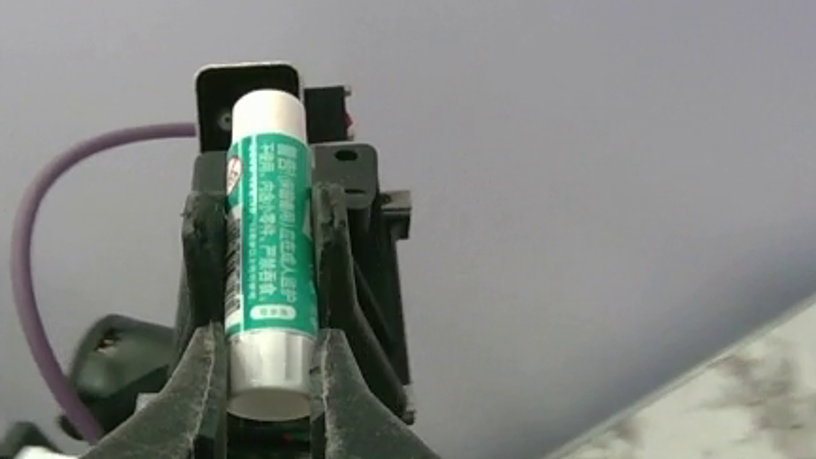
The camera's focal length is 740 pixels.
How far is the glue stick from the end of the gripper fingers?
18 mm.
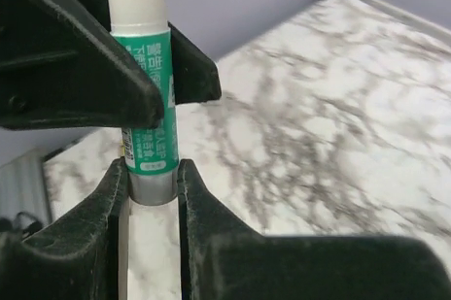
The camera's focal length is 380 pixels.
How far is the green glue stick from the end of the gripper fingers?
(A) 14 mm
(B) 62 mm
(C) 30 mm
B
